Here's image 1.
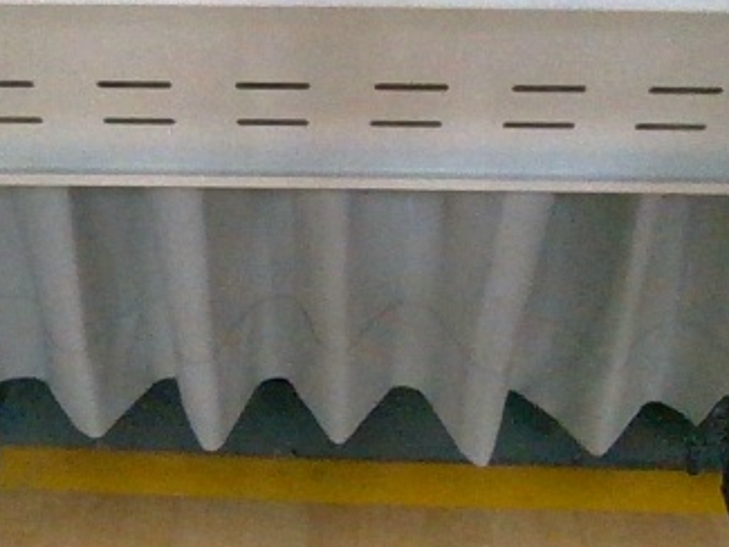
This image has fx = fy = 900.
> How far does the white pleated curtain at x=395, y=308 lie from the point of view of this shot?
~30.5 inches
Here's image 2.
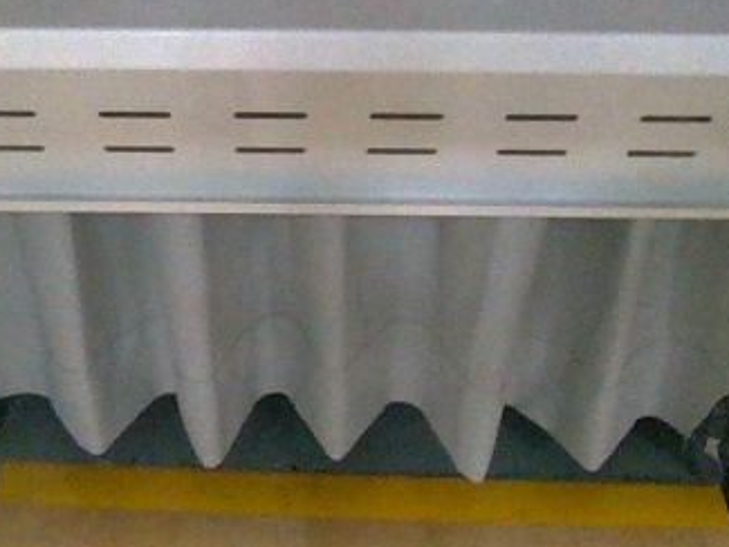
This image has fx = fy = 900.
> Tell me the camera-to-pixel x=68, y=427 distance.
~30.9 inches
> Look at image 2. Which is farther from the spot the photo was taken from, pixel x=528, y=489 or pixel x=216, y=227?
Pixel x=528, y=489
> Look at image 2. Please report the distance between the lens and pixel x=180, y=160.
~23.2 inches
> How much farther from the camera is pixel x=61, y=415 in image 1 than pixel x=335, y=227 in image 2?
4.3 inches
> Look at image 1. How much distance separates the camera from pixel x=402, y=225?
~28.7 inches
